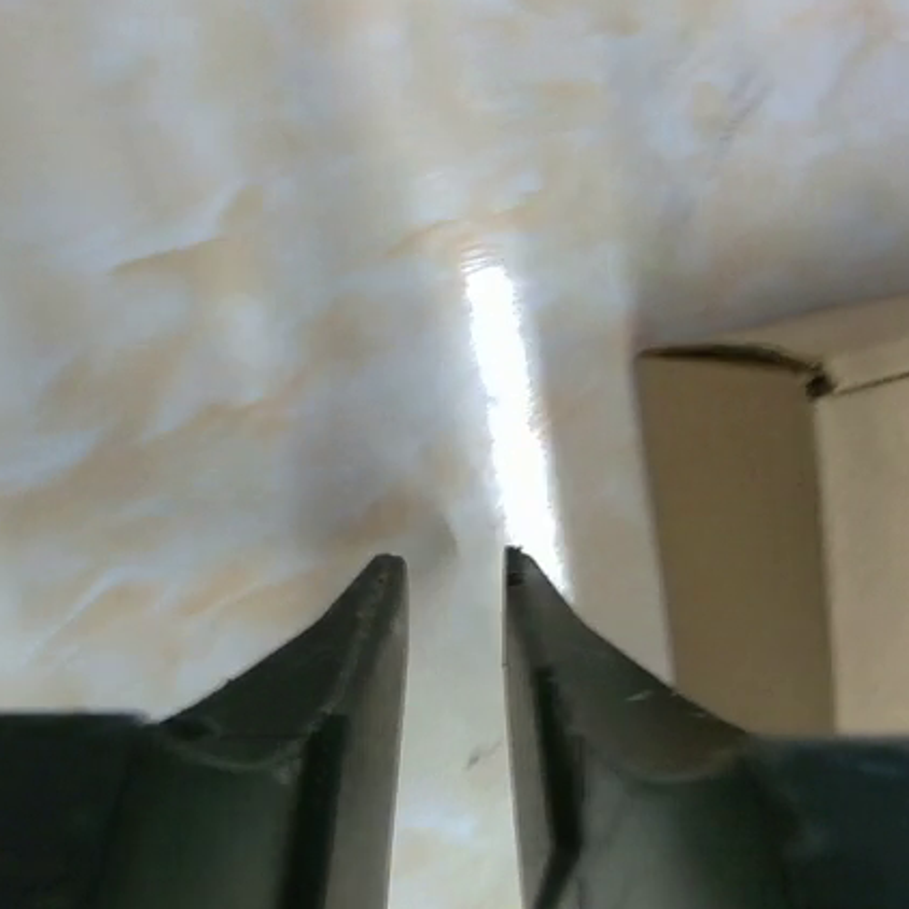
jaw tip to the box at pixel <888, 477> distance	7.2 centimetres
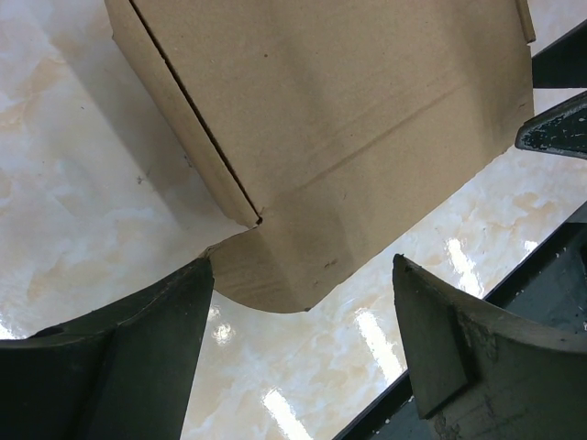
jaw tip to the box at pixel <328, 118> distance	6.2 centimetres
